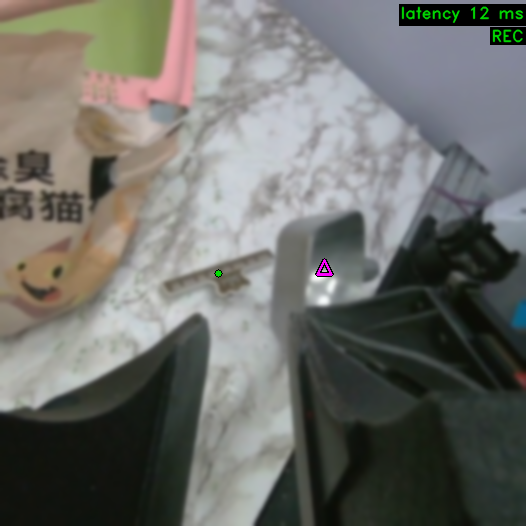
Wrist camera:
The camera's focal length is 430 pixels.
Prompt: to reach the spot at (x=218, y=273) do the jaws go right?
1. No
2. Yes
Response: 1. No

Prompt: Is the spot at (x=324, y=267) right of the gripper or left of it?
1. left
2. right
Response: 2. right

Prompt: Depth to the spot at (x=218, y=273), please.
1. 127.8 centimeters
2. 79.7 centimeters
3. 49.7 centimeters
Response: 3. 49.7 centimeters

